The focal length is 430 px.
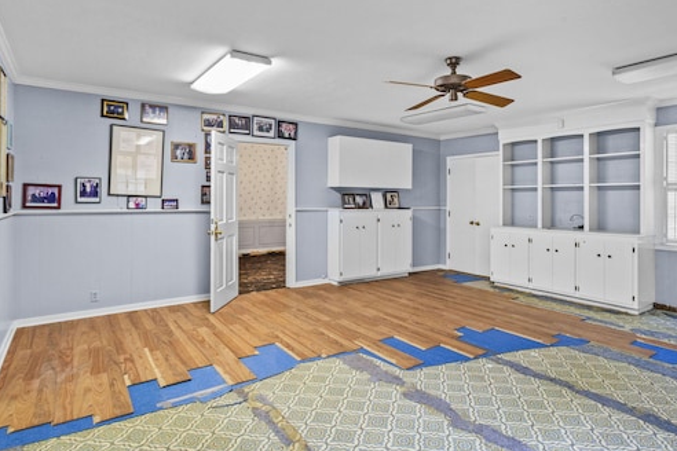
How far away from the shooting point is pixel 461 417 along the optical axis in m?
2.45

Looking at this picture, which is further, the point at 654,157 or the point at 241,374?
the point at 654,157

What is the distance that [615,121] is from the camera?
4.81 m

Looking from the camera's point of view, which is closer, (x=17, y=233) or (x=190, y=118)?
(x=17, y=233)

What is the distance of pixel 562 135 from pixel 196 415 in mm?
5265

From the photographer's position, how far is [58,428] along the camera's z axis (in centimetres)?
249

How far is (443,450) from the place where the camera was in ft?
7.05

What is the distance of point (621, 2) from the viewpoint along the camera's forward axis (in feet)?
7.79

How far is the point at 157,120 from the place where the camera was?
16.6 ft

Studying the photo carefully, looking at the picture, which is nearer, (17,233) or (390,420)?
(390,420)

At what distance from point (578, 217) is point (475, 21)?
3.87 m

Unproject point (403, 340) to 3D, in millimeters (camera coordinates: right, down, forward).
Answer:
(580, 1003, 3796)

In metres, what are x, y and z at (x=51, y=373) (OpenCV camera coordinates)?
(-2.02, 1.04, 3.25)

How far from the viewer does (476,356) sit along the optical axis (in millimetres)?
3374

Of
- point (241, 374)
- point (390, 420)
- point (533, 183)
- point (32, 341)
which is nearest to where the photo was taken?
point (390, 420)

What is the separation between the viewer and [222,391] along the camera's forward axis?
2.89 m

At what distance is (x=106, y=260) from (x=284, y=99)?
262 cm

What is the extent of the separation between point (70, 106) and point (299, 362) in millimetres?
3579

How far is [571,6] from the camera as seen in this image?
244cm

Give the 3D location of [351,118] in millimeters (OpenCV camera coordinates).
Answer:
(201, -1559, 6261)

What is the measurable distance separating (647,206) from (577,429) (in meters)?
3.51

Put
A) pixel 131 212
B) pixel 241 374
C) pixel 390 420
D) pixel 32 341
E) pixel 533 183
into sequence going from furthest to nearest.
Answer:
pixel 533 183, pixel 131 212, pixel 32 341, pixel 241 374, pixel 390 420

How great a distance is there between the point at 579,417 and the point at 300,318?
278cm
